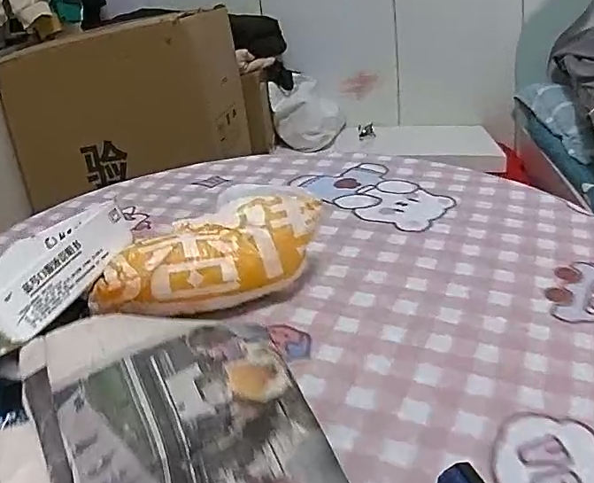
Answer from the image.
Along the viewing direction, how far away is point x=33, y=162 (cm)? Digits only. 108.9
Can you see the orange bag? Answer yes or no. yes
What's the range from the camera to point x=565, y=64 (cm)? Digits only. 136.9
